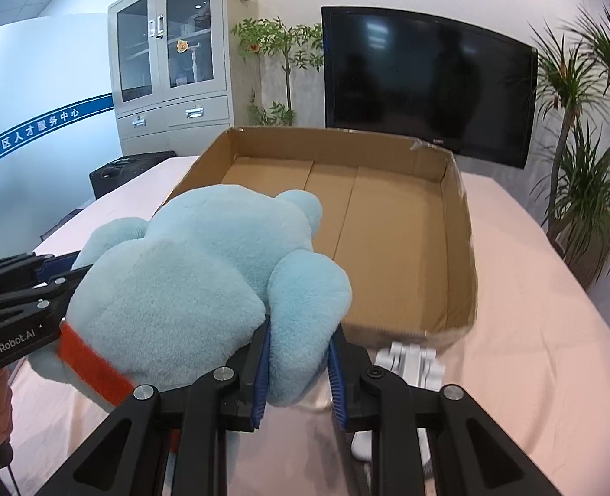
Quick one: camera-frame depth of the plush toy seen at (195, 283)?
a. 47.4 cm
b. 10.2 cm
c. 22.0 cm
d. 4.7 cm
b
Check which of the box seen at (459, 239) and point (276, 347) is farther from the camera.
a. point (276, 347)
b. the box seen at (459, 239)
b
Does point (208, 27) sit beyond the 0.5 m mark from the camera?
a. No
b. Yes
b
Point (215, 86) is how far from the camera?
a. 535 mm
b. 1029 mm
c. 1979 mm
b
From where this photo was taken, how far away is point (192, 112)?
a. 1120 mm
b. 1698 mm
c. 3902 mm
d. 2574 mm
a
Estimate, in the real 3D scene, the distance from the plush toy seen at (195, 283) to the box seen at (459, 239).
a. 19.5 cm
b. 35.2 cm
b
